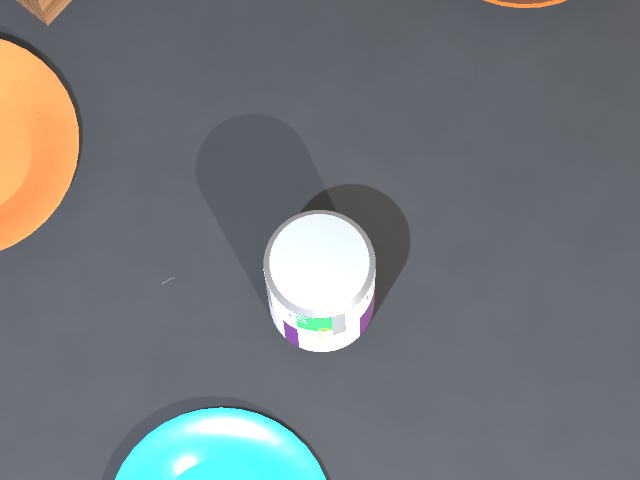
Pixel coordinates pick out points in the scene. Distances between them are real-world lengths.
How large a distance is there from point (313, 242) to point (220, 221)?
138mm

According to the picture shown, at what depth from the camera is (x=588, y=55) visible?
5.027 ft

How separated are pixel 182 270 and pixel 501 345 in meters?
0.232

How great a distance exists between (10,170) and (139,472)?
0.794 ft

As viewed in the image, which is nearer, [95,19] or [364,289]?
[364,289]

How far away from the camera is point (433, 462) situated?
1.453 metres

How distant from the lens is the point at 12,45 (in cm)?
151.7

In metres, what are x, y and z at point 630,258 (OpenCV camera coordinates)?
(0.221, 0.013, 1.490)

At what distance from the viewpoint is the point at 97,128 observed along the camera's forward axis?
152.3 centimetres

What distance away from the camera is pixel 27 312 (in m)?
1.486

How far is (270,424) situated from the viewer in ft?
4.749

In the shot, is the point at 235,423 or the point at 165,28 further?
the point at 165,28

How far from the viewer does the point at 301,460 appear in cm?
144.1

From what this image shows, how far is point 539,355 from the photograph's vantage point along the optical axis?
57.97 inches

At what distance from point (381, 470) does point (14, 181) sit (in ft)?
1.101

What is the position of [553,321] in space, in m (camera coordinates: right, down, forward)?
(0.165, 0.057, 1.479)
